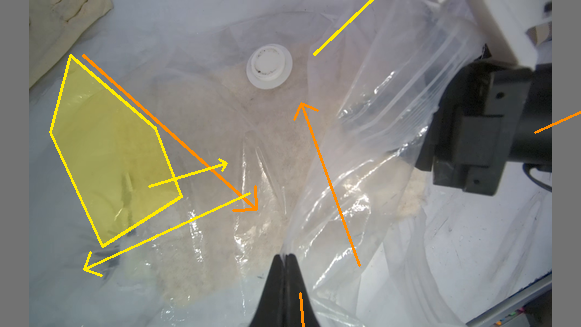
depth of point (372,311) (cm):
27.6
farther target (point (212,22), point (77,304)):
point (212,22)
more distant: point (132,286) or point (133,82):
point (133,82)
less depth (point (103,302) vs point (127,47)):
point (103,302)
